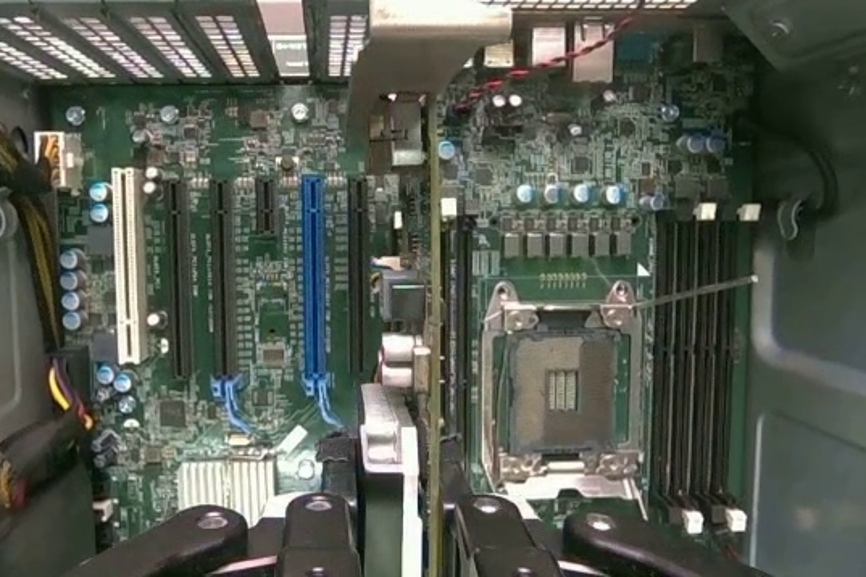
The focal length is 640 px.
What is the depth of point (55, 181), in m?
0.260
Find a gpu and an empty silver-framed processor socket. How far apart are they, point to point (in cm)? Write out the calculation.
Gpu: pixel (418, 403), depth ≈ 13.6 cm
Empty silver-framed processor socket: pixel (563, 387), depth ≈ 29.9 cm
Gap across the image ≈ 9.0 cm
Depth gap = 29.9 - 13.6 = 16.3 cm
Distance = sqrt(gap across the image^2 + depth gap^2) = sqrt(9.0^2 + 16.3^2) = 18.6 cm
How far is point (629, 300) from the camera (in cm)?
29.7
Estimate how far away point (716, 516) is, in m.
0.289
